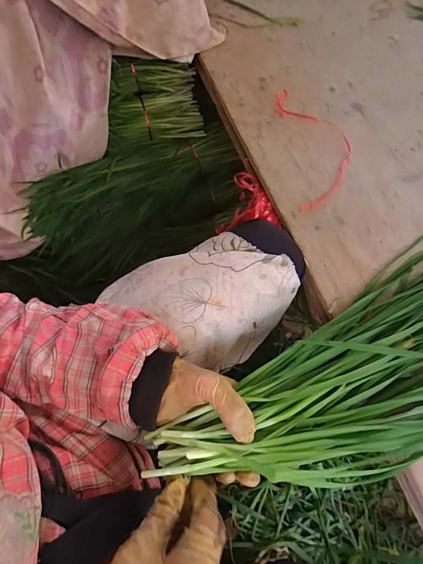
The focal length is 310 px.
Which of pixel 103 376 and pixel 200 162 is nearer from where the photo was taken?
pixel 103 376

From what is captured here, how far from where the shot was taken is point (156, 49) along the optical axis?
1.756ft

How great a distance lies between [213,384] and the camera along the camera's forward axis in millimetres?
264

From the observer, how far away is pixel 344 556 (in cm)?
49.8

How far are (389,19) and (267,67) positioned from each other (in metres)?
0.306

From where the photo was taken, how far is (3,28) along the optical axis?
454 mm

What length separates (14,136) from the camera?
1.756ft

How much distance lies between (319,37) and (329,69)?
4.01 inches

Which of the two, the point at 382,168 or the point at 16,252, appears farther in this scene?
the point at 16,252

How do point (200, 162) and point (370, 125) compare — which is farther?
point (200, 162)

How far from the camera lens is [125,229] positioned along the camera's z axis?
0.654m

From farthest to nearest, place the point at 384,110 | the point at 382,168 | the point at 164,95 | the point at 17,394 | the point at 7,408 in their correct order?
the point at 164,95
the point at 384,110
the point at 382,168
the point at 17,394
the point at 7,408

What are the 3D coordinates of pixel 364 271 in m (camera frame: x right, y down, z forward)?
(0.184, -0.012, 0.375)

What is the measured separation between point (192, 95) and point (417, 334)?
593 mm

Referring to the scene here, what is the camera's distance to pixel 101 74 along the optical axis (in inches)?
20.71

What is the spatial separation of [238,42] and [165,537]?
2.402 feet

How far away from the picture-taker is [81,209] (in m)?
0.623

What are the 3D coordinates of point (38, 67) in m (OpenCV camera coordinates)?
(-0.265, -0.329, 0.479)

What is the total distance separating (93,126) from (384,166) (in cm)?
50.3

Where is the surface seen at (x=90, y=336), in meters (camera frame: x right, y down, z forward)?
(-0.116, 0.052, 0.298)

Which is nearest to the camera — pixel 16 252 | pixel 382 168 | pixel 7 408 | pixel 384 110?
pixel 7 408

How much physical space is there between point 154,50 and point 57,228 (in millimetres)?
364

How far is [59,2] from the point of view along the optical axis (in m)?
0.452
